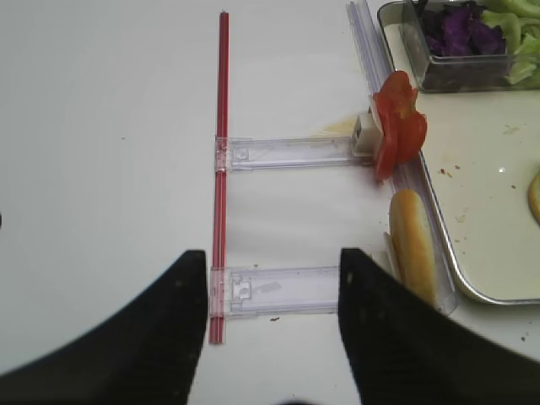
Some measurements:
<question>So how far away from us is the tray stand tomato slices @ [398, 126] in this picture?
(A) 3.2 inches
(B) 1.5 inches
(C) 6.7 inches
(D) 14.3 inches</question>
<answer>(D)</answer>
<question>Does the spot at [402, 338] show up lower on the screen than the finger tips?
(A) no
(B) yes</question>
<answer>(B)</answer>
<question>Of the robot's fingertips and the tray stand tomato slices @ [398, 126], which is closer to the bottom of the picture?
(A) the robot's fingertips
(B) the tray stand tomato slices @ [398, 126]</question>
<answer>(A)</answer>
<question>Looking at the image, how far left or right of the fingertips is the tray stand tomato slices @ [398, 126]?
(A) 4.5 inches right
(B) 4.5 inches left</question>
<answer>(A)</answer>
